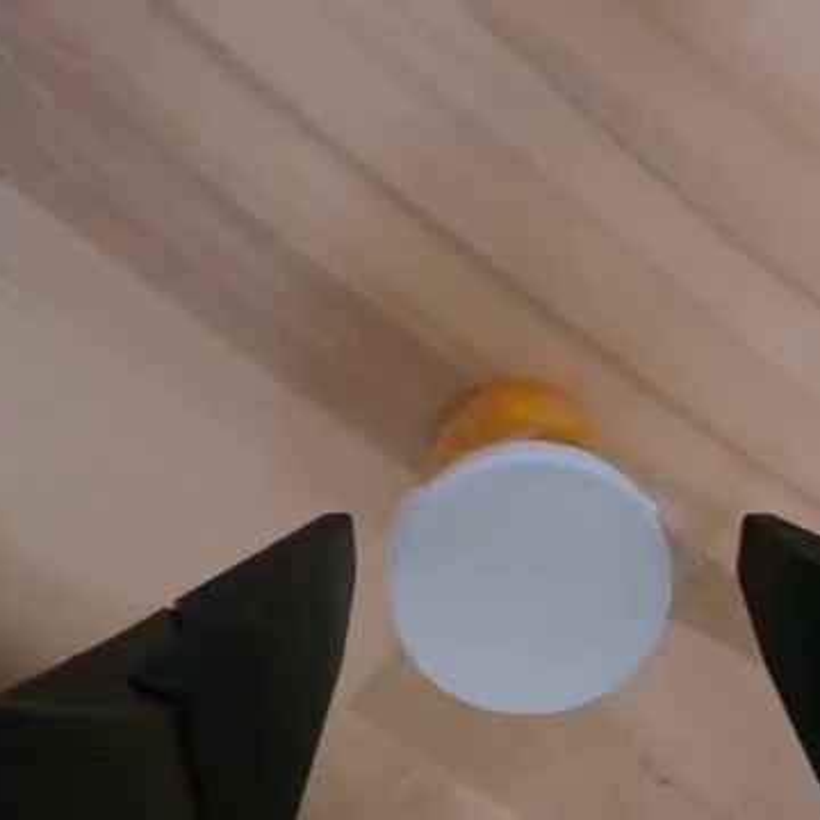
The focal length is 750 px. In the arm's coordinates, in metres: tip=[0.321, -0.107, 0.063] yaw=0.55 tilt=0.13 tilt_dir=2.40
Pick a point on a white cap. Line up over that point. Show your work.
White cap: at (529, 577)
Spot straight below the gripper: (557, 523)
Offset right in the picture ≈ -0.004 m
Offset up in the picture ≈ -0.009 m
Picture right, in the arm's axes = (cos(yaw), sin(yaw)) = (cos(0.55), sin(0.55)) = (0.853, 0.523)
Picture up, in the arm's axes = (-sin(yaw), cos(yaw)) = (-0.523, 0.853)
Move = offset right × picture right + offset up × picture up = -0.004 × (0.853, 0.523) + (-0.009) × (-0.523, 0.853) = (0.001, -0.010) m
Goal = tip + move = (0.321, -0.107) + (0.001, -0.010) = (0.322, -0.117) m
Distance to move = √(0.001² + (-0.010)²) = 0.010 m
Lined up before the move (within 0.02 m)? 0.010 < 0.02, so yes
